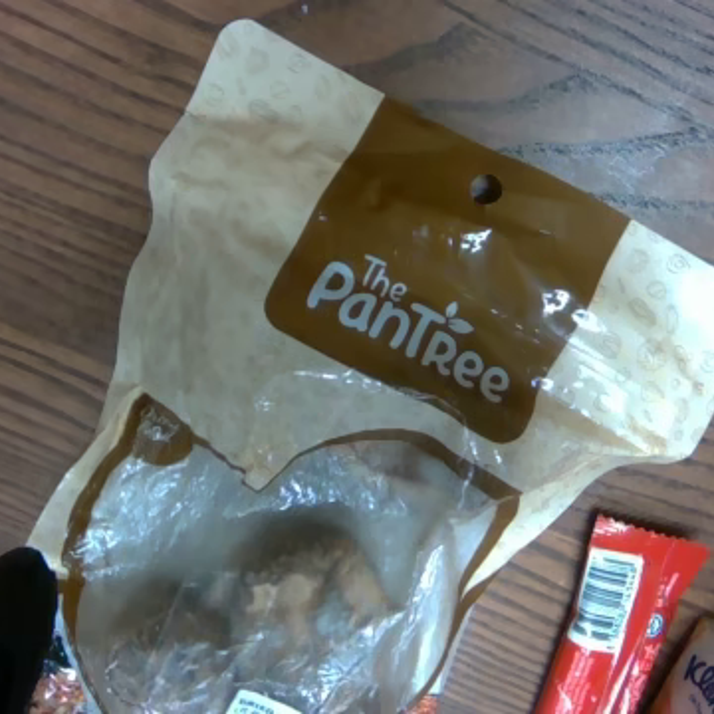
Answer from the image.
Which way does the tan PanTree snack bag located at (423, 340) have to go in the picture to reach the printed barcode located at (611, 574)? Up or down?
Down
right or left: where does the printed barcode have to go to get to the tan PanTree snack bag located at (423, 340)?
Left
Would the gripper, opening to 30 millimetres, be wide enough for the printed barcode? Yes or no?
Yes
